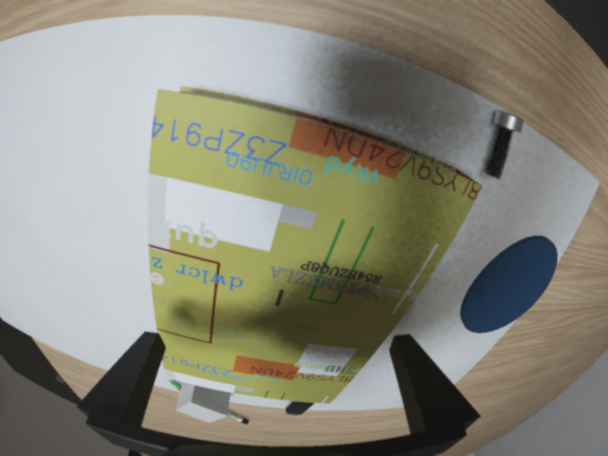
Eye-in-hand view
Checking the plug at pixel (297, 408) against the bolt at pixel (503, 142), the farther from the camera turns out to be the plug.
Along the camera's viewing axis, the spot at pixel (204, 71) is 9.8 cm out.
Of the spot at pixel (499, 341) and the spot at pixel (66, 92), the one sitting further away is the spot at pixel (499, 341).
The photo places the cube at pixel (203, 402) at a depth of 18.4 cm.
